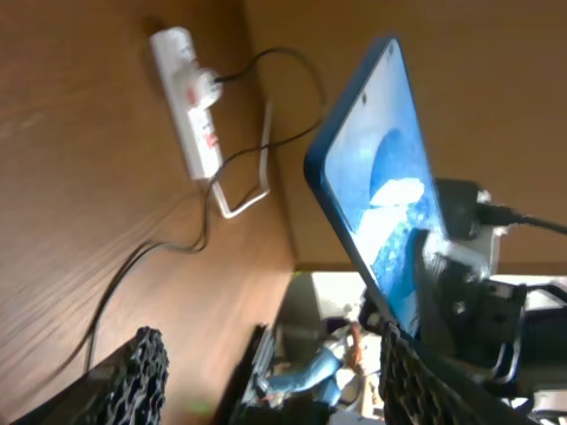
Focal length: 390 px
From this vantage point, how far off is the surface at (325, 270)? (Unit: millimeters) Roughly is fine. 1046
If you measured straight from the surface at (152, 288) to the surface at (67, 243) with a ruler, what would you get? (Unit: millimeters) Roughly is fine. 135
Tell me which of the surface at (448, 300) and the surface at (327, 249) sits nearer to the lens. surface at (448, 300)
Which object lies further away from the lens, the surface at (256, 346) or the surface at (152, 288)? surface at (256, 346)
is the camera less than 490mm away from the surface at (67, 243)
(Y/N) Y
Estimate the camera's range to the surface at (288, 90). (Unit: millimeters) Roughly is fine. 901
